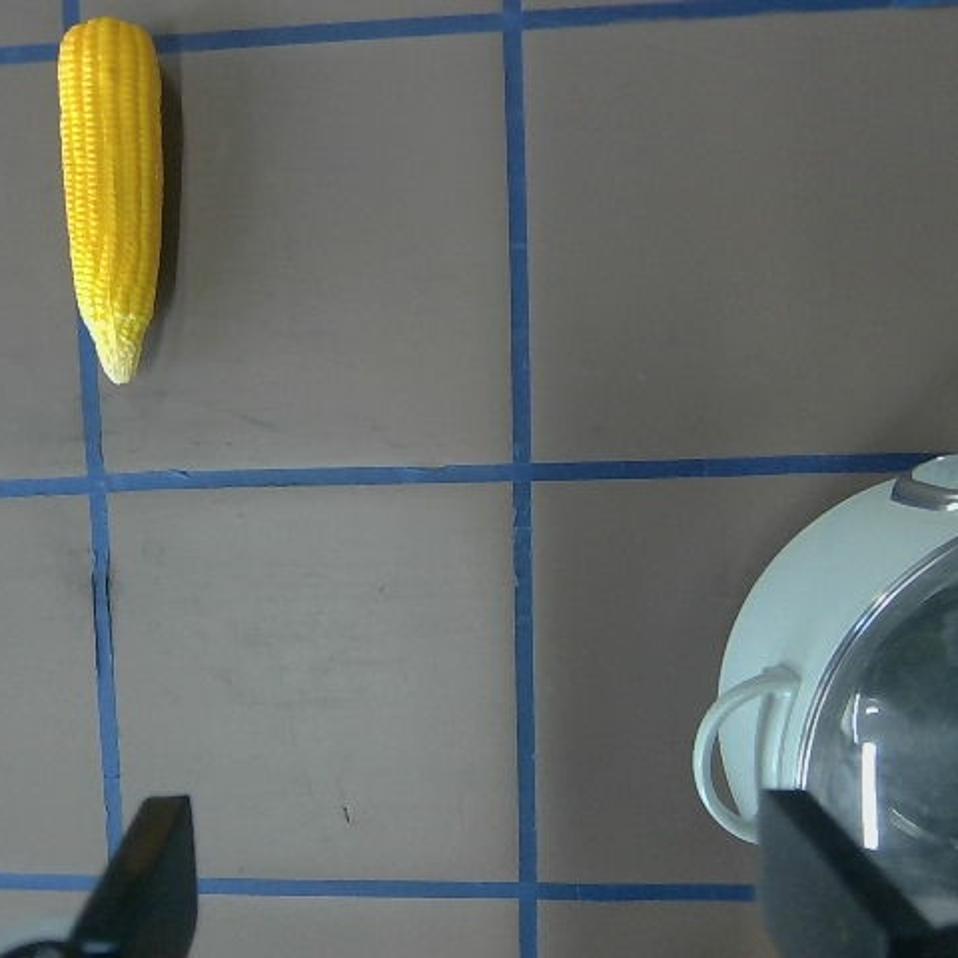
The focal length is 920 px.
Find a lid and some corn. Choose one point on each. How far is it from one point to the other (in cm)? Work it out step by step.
Lid: at (917, 737), depth: about 43.3 cm
Corn: at (108, 70), depth: about 46.2 cm
Gap across the image: about 50.8 cm
Depth gap = 46.2 - 43.3 = 2.9 cm
Total distance = sqrt(gap across the image^2 + depth gap^2) = sqrt(50.8^2 + 2.9^2) = 50.9 cm
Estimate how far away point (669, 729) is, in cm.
50.8
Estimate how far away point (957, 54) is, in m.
0.466
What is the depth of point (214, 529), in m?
0.521
